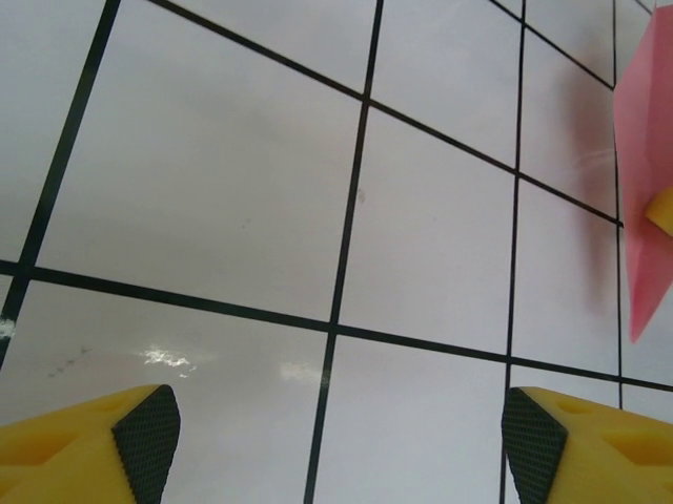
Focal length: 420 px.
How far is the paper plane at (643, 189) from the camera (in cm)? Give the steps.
Actual span ≈ 16.6 cm
Opposite edges: (643, 34), (643, 331)
Span in the image = 331 - 34 = 297 px
Depth = focal length * actual span / span in the image = 420 * 16.6 / 297 = 23.5 cm
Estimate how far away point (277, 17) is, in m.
0.166
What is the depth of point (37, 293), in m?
0.115
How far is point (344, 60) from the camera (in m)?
0.180
